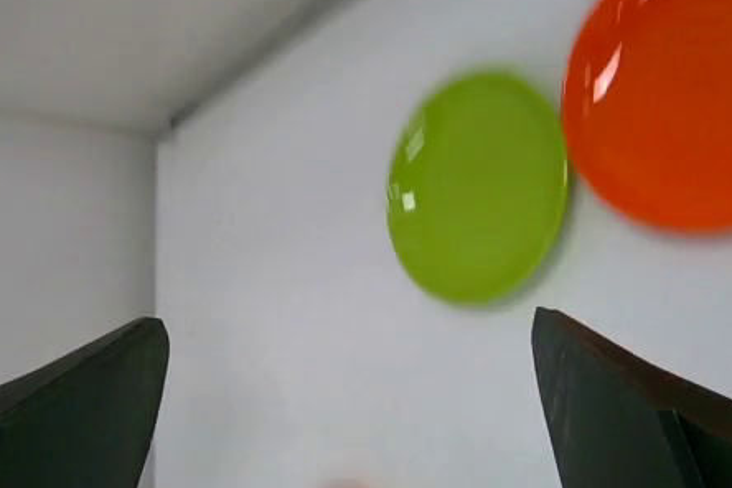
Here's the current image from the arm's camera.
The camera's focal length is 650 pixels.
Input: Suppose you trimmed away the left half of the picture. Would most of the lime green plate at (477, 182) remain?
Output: yes
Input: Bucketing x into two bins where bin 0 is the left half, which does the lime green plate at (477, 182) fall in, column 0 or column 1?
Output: column 1
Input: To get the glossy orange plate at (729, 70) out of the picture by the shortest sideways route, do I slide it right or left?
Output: right
